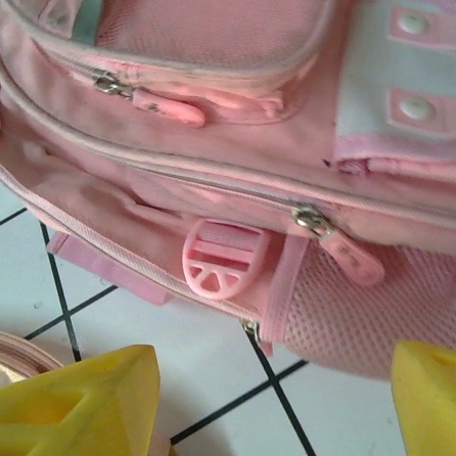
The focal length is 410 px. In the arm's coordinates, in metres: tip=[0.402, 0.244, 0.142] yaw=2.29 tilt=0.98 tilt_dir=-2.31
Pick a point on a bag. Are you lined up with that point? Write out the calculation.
Bag: at (244, 27)
Where the gripper would land if lowered vertically: (315, 403)
Error right in the picture ≈ -0.011 m
Error up in the picture ≈ 0.138 m
Picture right, in the arm's axes = (cos(yaw), sin(yaw)) = (cos(2.29), sin(2.29)) = (-0.659, 0.752)
Picture up, in the arm's axes = (-sin(yaw), cos(yaw)) = (-0.752, -0.659)
Move = error right × picture right + error up × picture up = -0.011 × (-0.659, 0.752) + 0.138 × (-0.752, -0.659) = (-0.097, -0.099) m
New position = tip + move = (0.402, 0.244) + (-0.097, -0.099) = (0.305, 0.145) m
Distance to move = √((-0.097)² + (-0.099)²) = 0.139 m
Lined up (within 0.02 m)? 0.139 ≥ 0.02, so no
